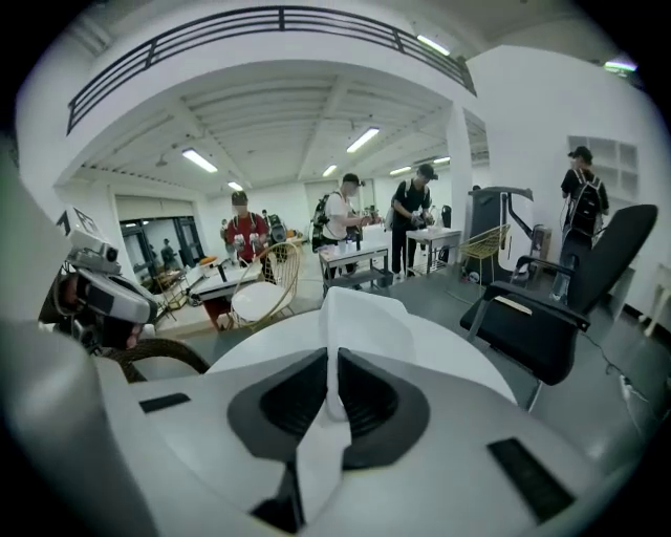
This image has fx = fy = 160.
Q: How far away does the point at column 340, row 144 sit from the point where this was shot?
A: 10.7ft.
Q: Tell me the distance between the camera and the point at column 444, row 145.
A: I'd estimate 10.7ft.
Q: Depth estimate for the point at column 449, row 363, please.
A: Its depth is about 0.6ft.
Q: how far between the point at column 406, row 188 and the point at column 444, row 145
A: They're about 11.8ft apart.
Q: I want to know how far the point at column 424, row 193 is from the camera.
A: 6.1ft, roughly.
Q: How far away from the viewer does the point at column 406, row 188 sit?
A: Somewhere near 6.2ft.
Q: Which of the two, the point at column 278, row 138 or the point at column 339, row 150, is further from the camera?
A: The point at column 339, row 150 is further away.
